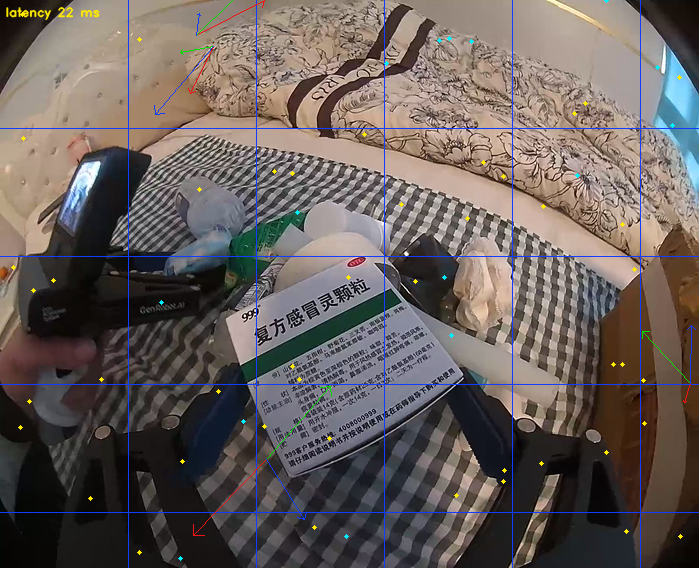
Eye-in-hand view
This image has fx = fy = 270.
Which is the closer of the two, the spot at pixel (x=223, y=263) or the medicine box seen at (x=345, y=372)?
The medicine box seen at (x=345, y=372)

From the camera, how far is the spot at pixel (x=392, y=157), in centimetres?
Approximately 38.7 centimetres

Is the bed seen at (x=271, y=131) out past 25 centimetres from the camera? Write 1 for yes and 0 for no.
1

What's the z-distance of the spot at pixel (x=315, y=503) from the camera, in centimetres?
Approximately 13.0 centimetres

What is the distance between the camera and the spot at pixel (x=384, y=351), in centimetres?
Approximately 10.0 centimetres

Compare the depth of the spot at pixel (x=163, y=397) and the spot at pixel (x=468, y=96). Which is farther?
The spot at pixel (x=468, y=96)

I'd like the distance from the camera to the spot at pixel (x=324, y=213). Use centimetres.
Approximately 19.1 centimetres

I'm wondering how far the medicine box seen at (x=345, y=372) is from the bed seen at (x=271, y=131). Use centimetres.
Approximately 56.3 centimetres

